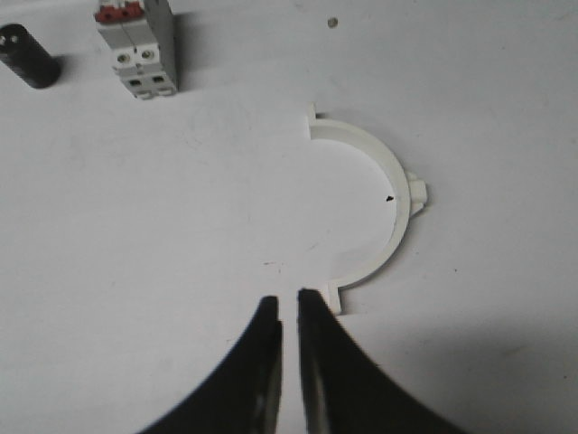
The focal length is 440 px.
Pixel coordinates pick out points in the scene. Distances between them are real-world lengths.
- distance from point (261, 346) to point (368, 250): 22.5 cm
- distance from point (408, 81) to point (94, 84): 25.1 cm
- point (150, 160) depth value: 33.8 cm
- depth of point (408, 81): 34.2 cm
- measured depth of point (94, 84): 36.5 cm
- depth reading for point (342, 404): 6.7 cm
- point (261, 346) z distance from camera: 8.6 cm
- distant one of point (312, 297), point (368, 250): Point (368, 250)
